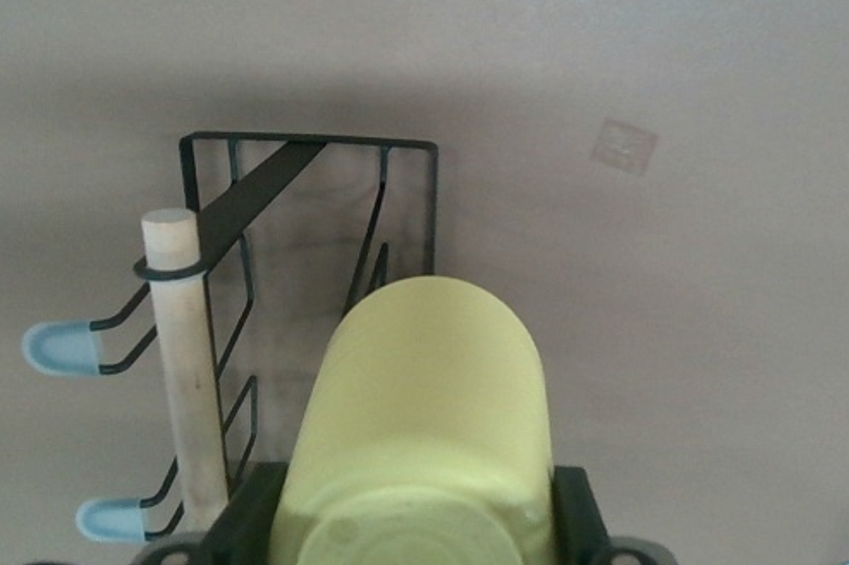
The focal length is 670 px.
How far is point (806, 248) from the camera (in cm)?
36.0
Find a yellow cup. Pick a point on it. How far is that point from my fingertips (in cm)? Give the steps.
Where the fingertips would meet: pixel (424, 497), depth ≈ 16.4 cm
Yellow cup: pixel (413, 536), depth ≈ 12.3 cm
Forward = object depth - fingertip depth = 12.3 - 16.4 = -4.1 cm
Right of the fingertips ≈ 0.1 cm
Down from the fingertips ≈ -0.7 cm
Straight-line distance = sqrt(forward^2 + right^2 + down^2) = sqrt((-4.1)^2 + 0.1^2 + (-0.7)^2) = 4.2 cm
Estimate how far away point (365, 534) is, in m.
0.12
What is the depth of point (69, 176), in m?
0.35
